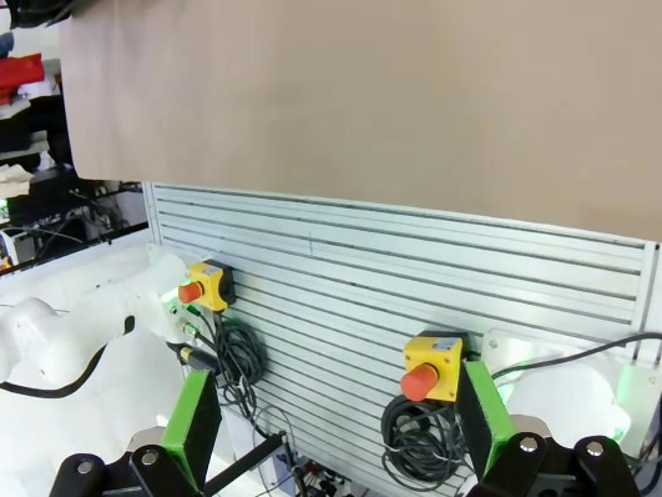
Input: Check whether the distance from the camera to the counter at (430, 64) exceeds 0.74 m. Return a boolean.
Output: false
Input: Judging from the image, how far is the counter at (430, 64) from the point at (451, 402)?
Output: 0.413 m
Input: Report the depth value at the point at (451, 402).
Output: 0.553 m
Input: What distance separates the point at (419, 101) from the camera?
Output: 0.380 m
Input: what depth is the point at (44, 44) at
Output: 1.732 m
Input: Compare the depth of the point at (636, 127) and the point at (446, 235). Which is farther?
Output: the point at (446, 235)
